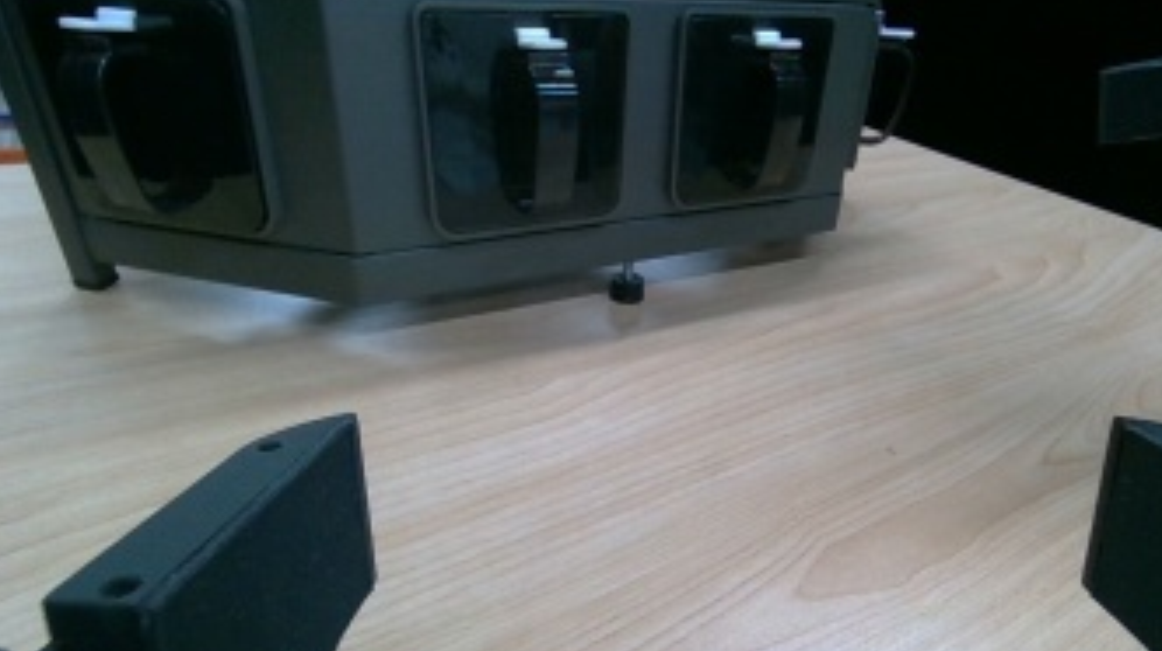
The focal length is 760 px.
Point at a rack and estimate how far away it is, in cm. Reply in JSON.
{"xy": [442, 236], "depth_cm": 31.2}
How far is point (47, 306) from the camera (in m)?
0.330
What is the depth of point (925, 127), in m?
1.252
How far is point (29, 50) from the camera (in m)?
0.283
